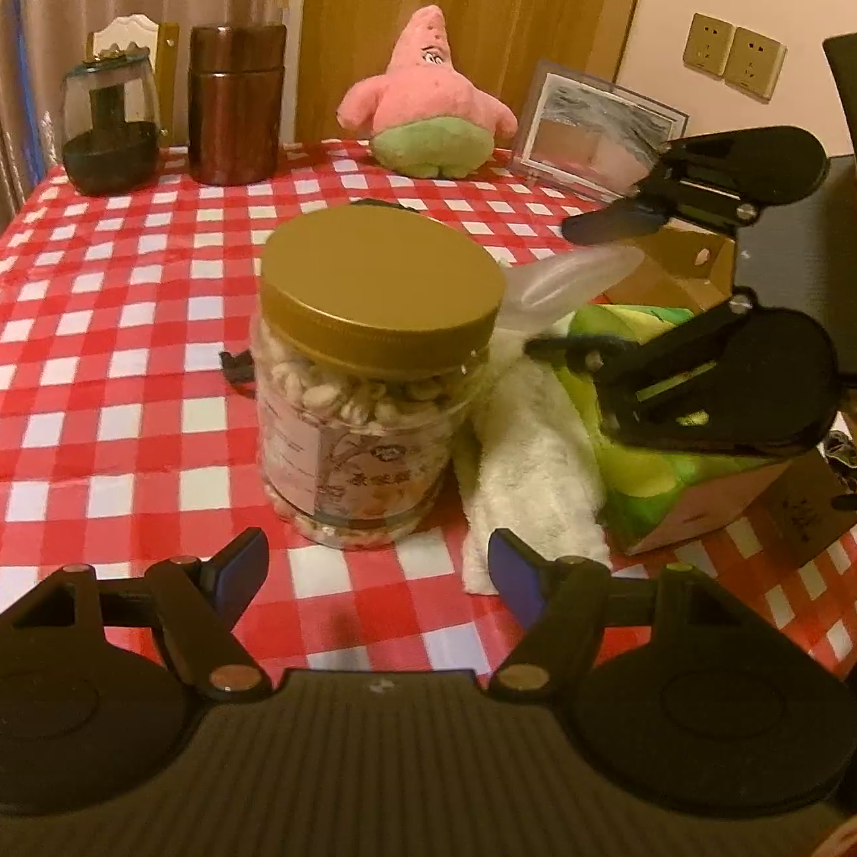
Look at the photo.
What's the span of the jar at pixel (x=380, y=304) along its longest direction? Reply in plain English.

The span of the jar at pixel (x=380, y=304) along its longest direction is 16.2 centimetres.

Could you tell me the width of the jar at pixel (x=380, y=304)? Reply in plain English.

In reality, the jar at pixel (x=380, y=304) is 8.8 centimetres wide.

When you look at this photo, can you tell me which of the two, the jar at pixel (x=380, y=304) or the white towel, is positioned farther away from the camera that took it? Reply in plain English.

For the jar at pixel (x=380, y=304) versus the white towel, the deeper object is the white towel.

